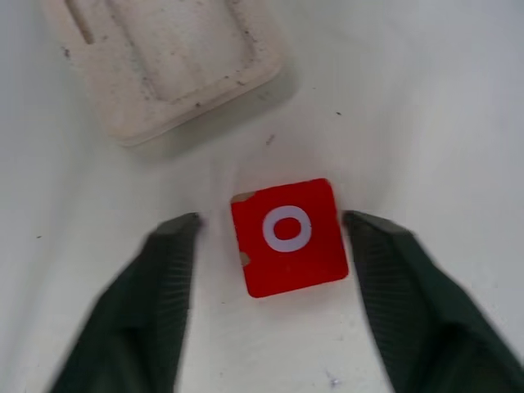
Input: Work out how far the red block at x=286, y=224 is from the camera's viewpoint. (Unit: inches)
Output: 4.0 inches.
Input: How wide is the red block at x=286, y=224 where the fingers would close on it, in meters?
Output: My estimate is 0.032 meters.
